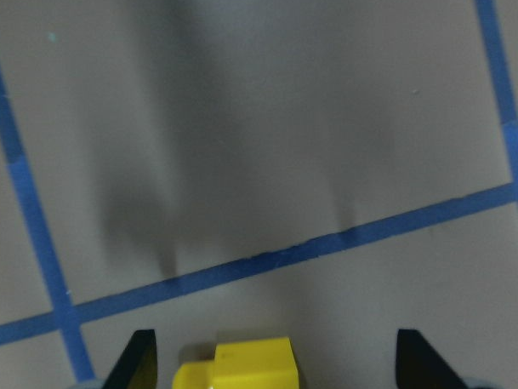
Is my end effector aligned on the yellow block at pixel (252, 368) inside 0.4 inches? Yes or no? No.
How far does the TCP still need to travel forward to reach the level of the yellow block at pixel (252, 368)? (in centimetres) 1.0 centimetres.
